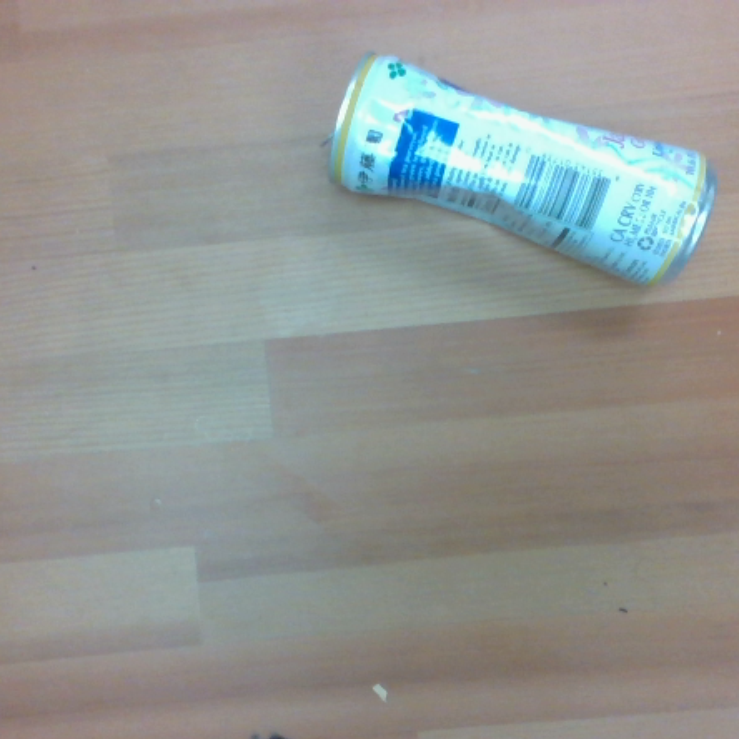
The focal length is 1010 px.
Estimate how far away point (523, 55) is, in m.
0.44
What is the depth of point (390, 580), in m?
0.43
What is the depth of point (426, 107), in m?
0.39
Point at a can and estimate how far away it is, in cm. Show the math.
Position in the image: (526, 165)
Edge pixels: (339, 113), (705, 230)
Apparent size = √((705 - 339)² + (230 - 113)²) = 384 px
Actual size ≈ 14.7 cm
Distance from the camera = focal length · actual size / apparent size = 1010 · 14.7 / 384 = 38.7 cm
